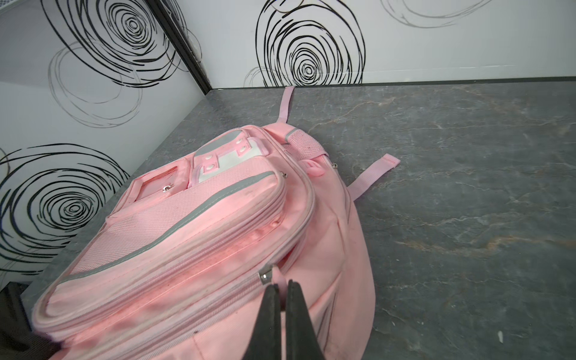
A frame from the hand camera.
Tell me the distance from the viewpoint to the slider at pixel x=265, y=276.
0.144 meters
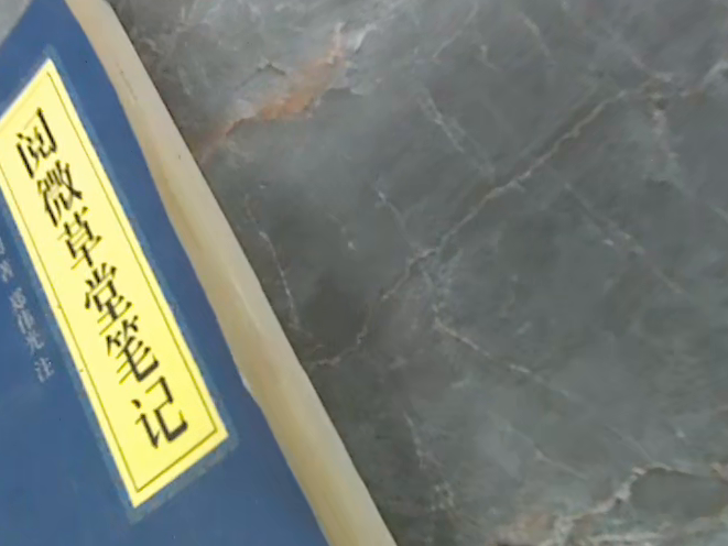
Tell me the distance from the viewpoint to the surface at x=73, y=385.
0.162 meters
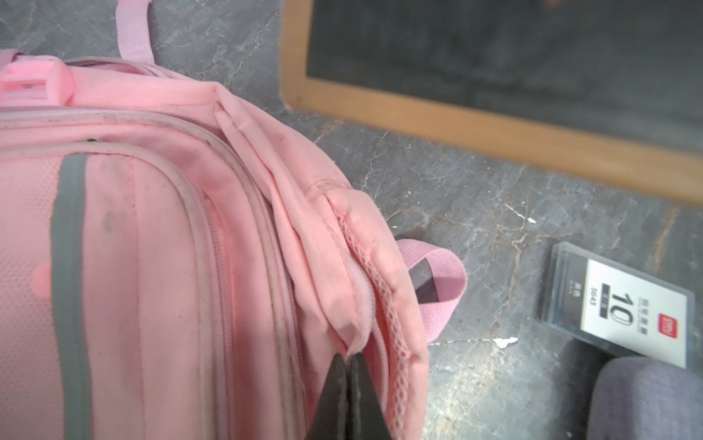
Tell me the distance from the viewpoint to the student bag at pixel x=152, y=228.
0.106 meters
